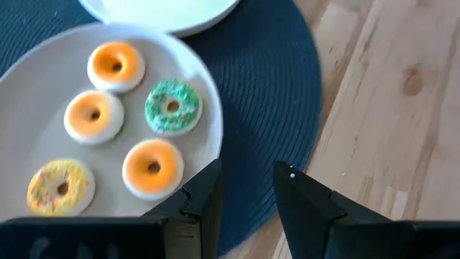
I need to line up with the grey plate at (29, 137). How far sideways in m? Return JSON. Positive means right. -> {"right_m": -0.191}
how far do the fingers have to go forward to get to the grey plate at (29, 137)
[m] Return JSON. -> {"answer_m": 0.094}
